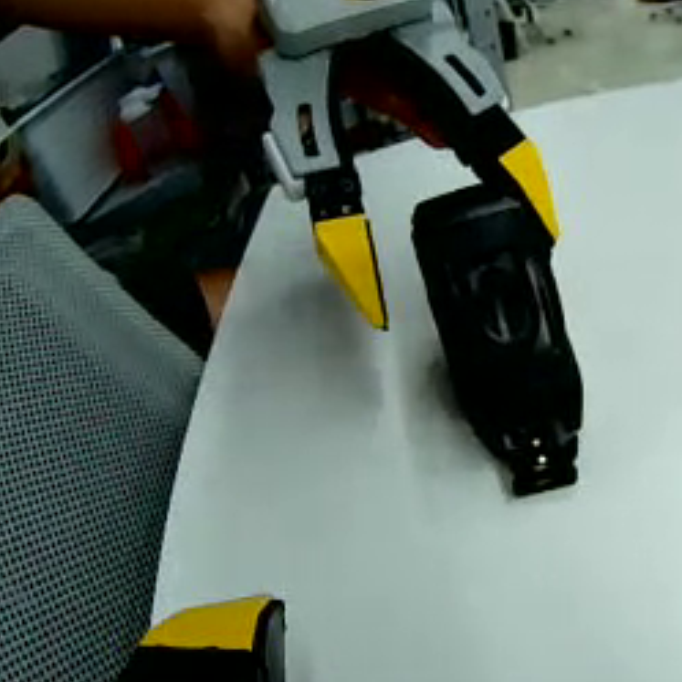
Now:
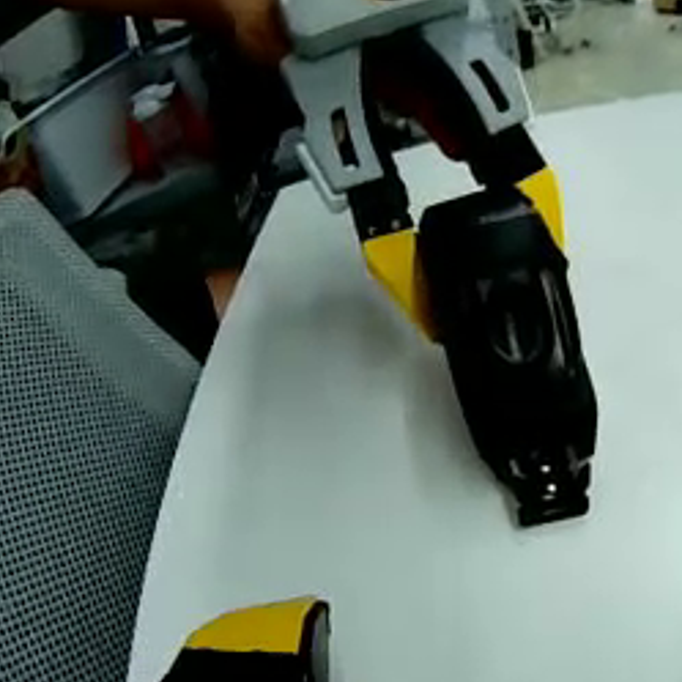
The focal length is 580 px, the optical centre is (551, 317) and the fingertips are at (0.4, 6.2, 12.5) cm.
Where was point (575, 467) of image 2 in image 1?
[563, 439]
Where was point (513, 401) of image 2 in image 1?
[503, 379]
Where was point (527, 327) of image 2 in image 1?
[515, 310]
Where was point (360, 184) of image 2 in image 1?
[316, 172]
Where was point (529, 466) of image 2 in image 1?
[521, 440]
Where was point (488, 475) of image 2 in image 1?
[483, 449]
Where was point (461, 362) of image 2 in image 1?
[453, 345]
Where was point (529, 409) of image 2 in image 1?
[518, 386]
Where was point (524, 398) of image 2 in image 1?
[513, 376]
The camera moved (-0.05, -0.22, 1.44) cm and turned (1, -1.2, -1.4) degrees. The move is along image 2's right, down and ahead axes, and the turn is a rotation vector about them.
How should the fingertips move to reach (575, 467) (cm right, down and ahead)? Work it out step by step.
In image 1: (563, 439)
Lens distortion: small
With the camera's turn undone = (563, 439) rotated by (-1, 1.2, 1.4) degrees = (572, 450)
Disparity in y = 450 - 467 = -17 px
Pixels from centre = 450 - 317 = 133 px
Depth = (focal length * move down - pixels from centre * move ahead) / disparity = (580 * (-0.22) - 133 * 1.44) / (-17) = (-127.6 - 191.52) / (-17) = -319.12 / (-17) = 18.8 cm
Right of the camera = (x - centre x) * depth / focal length = (575 - 551) * 18.8 / 580 = 0.8 cm
Down from the camera = (y - centre y) * depth / focal length = (467 - 317) * 18.8 / 580 = 4.9 cm
From the fingertips = (right, down, depth) - fingertips = (0.8, 4.9, 18.8) - (0.4, 6.2, 12.5) = (0.4, -1.3, 6.3) cm
Would the fingertips close on that exact spot? no
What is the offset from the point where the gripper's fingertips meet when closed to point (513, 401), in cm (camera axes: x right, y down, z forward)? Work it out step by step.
In image 1: (503, 379)
Lens distortion: small
With the camera's turn undone = (503, 379) rotated by (-1, 1.2, 1.4) degrees = (514, 388)
Disparity in y = 388 - 401 = -13 px
Pixels from centre = 388 - 317 = 71 px
Depth = (focal length * move down - pixels from centre * move ahead) / disparity = (580 * (-0.22) - 71 * 1.44) / (-13) = (-127.6 - 102.24) / (-13) = -229.84 / (-13) = 17.7 cm
Right of the camera = (x - centre x) * depth / focal length = (513 - 551) * 17.7 / 580 = -1.2 cm
Down from the camera = (y - centre y) * depth / focal length = (401 - 317) * 17.7 / 580 = 2.6 cm
From the fingertips = (right, down, depth) - fingertips = (-1.2, 2.6, 17.7) - (0.4, 6.2, 12.5) = (-1.6, -3.6, 5.2) cm
Would the fingertips close on that exact spot? no
